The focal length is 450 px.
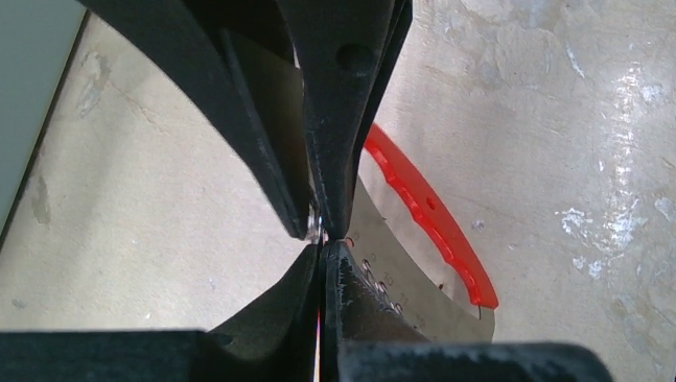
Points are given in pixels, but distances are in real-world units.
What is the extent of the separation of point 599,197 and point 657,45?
8.4 cm

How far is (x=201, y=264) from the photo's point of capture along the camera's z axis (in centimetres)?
26.6

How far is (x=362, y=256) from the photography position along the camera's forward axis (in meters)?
0.16

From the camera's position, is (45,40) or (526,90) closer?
(526,90)

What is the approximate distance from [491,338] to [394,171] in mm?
92

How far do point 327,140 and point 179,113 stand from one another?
204 mm

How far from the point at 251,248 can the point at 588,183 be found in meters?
0.18

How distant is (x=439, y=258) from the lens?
233mm

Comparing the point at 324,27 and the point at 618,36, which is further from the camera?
the point at 618,36

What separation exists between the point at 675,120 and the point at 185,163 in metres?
0.27

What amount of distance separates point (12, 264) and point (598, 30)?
0.38 metres

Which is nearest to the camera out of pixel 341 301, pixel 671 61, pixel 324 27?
pixel 324 27

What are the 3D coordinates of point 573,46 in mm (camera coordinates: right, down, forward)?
(124, -76, 229)

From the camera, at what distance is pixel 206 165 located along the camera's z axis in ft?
0.90

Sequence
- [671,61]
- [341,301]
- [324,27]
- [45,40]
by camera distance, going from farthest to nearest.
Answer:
[45,40]
[671,61]
[341,301]
[324,27]

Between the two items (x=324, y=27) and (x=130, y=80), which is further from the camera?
(x=130, y=80)

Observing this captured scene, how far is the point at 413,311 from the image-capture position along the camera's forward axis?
0.17m

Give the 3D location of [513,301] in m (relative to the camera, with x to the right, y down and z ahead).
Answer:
(0.088, 0.055, 0.222)

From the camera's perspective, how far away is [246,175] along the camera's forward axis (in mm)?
266

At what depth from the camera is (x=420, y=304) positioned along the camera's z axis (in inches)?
6.89

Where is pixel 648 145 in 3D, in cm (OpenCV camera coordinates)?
(15.4, -2.2, 21.5)

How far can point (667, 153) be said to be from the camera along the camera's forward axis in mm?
212

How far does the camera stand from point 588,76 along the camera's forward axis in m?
0.23
